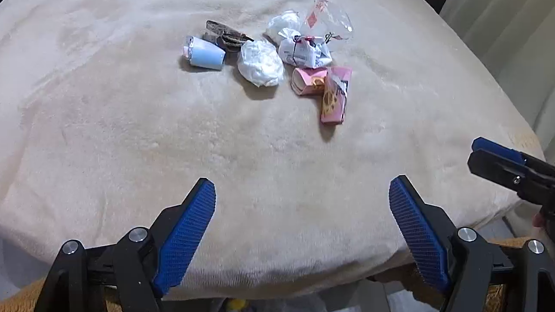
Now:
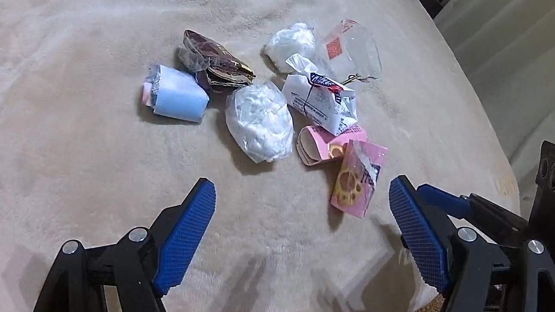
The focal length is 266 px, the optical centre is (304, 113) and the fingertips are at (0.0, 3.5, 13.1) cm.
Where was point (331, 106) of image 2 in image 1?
[308, 50]
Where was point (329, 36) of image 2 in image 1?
[309, 13]
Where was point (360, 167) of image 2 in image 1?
[334, 85]
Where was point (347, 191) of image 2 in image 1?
[328, 104]
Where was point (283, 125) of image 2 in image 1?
[275, 62]
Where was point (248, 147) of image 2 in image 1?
[252, 77]
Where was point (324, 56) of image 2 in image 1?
[307, 27]
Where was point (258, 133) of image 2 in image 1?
[257, 67]
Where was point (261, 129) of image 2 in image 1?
[259, 64]
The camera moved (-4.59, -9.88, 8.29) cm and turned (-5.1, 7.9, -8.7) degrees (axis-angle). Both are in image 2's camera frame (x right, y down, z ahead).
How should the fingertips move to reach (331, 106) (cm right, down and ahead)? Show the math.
Same point in image 1: (308, 50)
Lens distortion: small
Corrected for the turn = (308, 50) rotated by (5.1, -7.9, 8.7) degrees = (283, 23)
Shift in y = 23 - 106 = -83 px
Pixels from centre = 23 - 113 = -90 px
Depth = (focal length * move down - pixels from centre * move ahead) / shift = (266 * (-9.88) - (-90) * 8.29) / (-83) = (-2628.08 - (-746.1)) / (-83) = -1881.98 / (-83) = 22.7 cm
Right of the camera = (x - centre x) * depth / focal length = (331 - 304) * 22.7 / 266 = 2.3 cm
Down from the camera = (y - centre y) * depth / focal length = (106 - 113) * 22.7 / 266 = -0.6 cm
From the fingertips = (right, down, depth) - fingertips = (2.3, -0.6, 22.7) - (0.0, 3.5, 13.1) = (2.3, -4.1, 9.6) cm
Between the fingers? no
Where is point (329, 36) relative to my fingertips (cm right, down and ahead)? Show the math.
Same point in image 1: (309, 13)
Lens distortion: too large to triangulate
Depth ~ 27.5 cm
Right of the camera ~ 2.7 cm
Down from the camera ~ -8.2 cm
From the fingertips = (right, down, depth) - fingertips = (2.7, -8.2, 27.5) - (0.0, 3.5, 13.1) = (2.7, -11.7, 14.4) cm
Between the fingers? no
